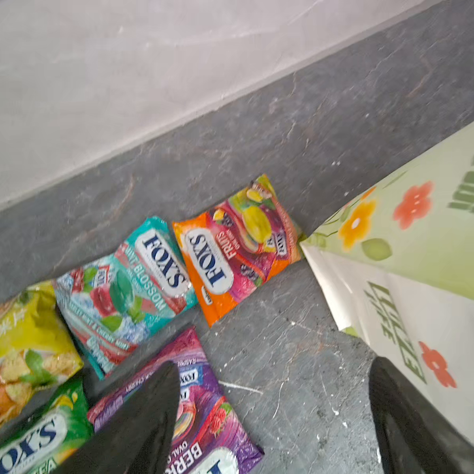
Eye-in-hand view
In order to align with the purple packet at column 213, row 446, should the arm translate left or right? Left.
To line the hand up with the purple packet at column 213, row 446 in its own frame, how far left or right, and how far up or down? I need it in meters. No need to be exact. Left: 0.06 meters, down: 0.20 meters.
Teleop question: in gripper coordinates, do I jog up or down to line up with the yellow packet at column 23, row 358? Down.
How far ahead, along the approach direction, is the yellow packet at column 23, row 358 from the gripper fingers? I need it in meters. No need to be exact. 0.13 meters.
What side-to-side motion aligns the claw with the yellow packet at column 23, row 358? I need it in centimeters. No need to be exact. Left: 27 centimeters.
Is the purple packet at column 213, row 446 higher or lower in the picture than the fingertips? Lower.
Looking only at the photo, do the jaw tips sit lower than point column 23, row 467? No.
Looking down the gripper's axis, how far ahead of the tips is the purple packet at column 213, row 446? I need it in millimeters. 76 millimeters.
